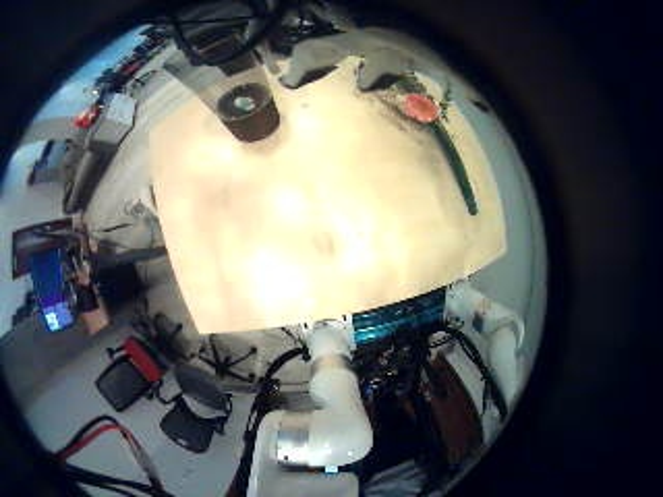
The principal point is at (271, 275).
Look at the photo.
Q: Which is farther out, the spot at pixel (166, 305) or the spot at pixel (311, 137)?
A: The spot at pixel (166, 305).
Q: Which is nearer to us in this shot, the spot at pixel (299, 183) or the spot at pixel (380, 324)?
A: The spot at pixel (299, 183).
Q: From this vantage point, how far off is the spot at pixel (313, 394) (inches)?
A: 8.8in.
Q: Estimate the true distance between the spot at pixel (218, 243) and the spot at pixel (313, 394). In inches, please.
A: 14.9in.
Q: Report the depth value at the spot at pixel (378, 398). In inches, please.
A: 20.0in.
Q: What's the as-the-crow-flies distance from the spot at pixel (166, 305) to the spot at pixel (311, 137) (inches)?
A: 70.5in.
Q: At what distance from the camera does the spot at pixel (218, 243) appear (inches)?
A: 14.3in.
